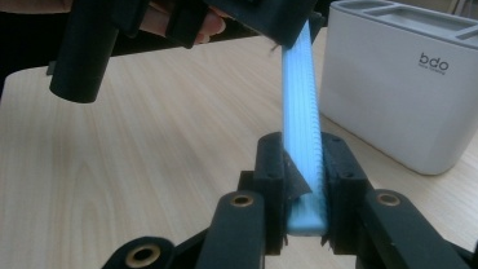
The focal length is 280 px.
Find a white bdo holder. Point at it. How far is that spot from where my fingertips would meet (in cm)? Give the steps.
Where the fingertips would meet: at (295, 153), depth ≈ 11.2 cm
White bdo holder: at (414, 98), depth ≈ 21.7 cm
Ahead = object depth − fingertip depth = 21.7 − 11.2 = 10.5 cm
Right of the fingertips ≈ 10.0 cm
Down from the fingertips ≈ -3.6 cm
Total distance = √(ahead² + right² + down²) = √(10.5² + 10.0² + (-3.6)²) = 14.9 cm
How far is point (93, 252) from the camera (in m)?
0.171
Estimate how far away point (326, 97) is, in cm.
29.5
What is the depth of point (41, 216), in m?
0.190
